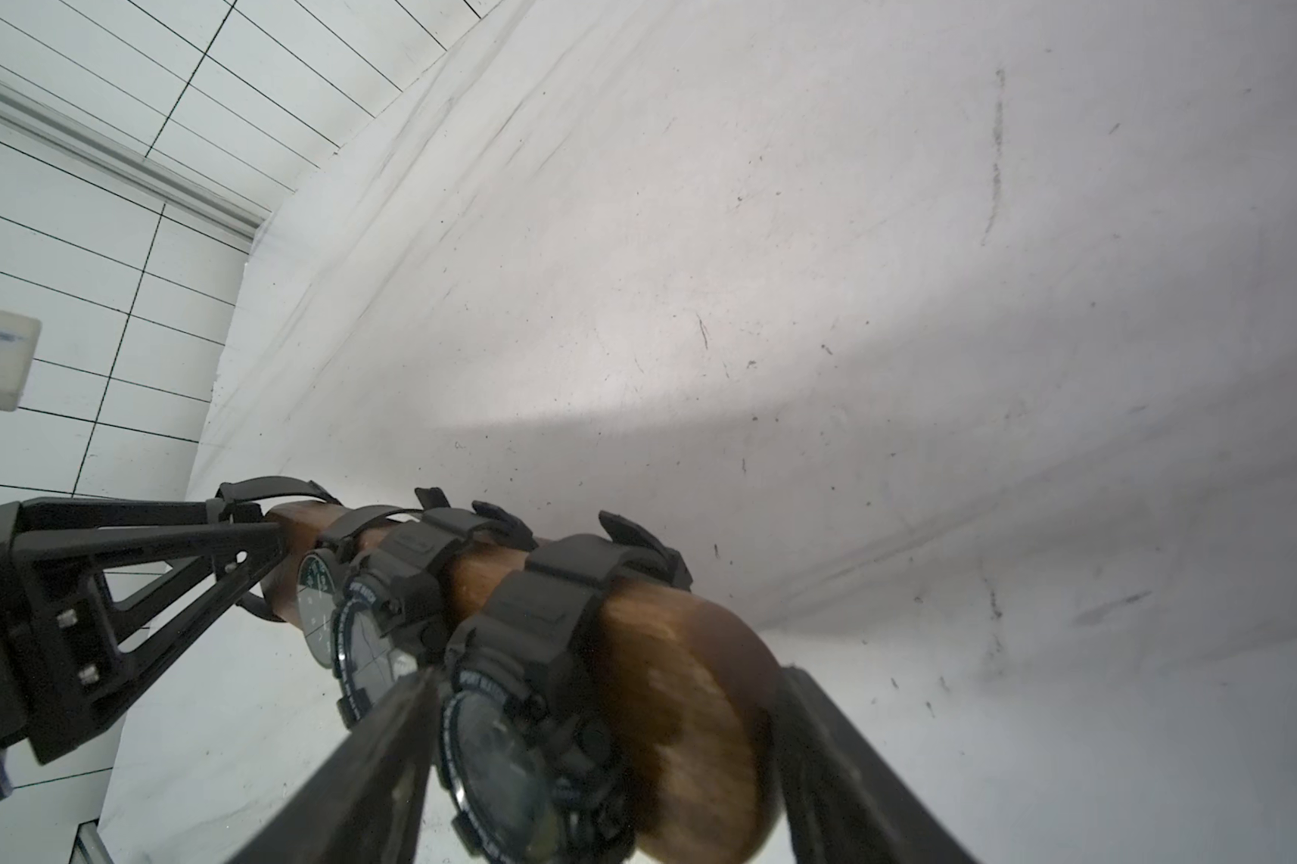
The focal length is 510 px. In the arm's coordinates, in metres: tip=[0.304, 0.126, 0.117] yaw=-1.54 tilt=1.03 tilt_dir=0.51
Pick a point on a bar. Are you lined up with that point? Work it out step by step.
Bar: at (680, 703)
Where the gripper would land if lowered straight down: (632, 695)
Gap right in the picture ≈ 0.011 m
Gap up in the picture ≈ 0.000 m
Picture right, in the arm's axes = (cos(yaw), sin(yaw)) = (cos(-1.54), sin(-1.54)) = (0.031, -1.000)
Picture up, in the arm's axes = (-sin(yaw), cos(yaw)) = (1.000, 0.031)
Move = gap right * picture right + gap up * picture up = 0.011 * (0.031, -1.000) + 0.000 * (1.000, 0.031) = (0.000, -0.011) m
New position = tip + move = (0.304, 0.126) + (0.000, -0.011) = (0.304, 0.115) m
Distance to move = sqrt(0.000^2 + (-0.011)^2) = 0.011 m
Lined up (within 0.02 m)? 0.011 < 0.02, so yes
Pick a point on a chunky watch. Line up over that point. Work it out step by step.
Chunky watch: at (517, 741)
Where the gripper would land if lowered straight down: (632, 695)
Gap right in the picture ≈ -0.019 m
Gap up in the picture ≈ -0.007 m
Picture right, in the arm's axes = (cos(yaw), sin(yaw)) = (cos(-1.54), sin(-1.54)) = (0.031, -1.000)
Picture up, in the arm's axes = (-sin(yaw), cos(yaw)) = (1.000, 0.031)
Move = gap right * picture right + gap up * picture up = -0.019 * (0.031, -1.000) + (-0.007) * (1.000, 0.031) = (-0.008, 0.019) m
New position = tip + move = (0.304, 0.126) + (-0.008, 0.019) = (0.296, 0.145) m
Distance to move = sqrt((-0.008)^2 + 0.019^2) = 0.021 m
Lined up to begin with (within 0.02 m)? 0.021 >= 0.02, so no
